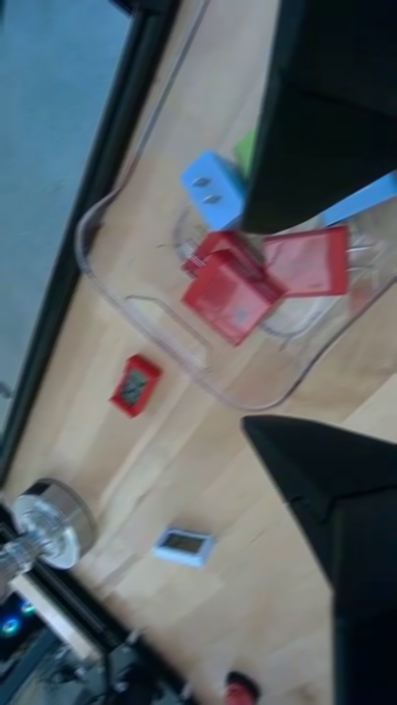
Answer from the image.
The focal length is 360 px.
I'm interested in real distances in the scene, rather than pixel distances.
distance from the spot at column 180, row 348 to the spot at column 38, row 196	1392 mm
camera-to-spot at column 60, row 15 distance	1159 mm
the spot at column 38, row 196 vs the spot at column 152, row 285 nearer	the spot at column 152, row 285
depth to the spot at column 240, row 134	268 mm
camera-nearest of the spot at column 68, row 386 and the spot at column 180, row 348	the spot at column 180, row 348
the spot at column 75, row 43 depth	1167 mm
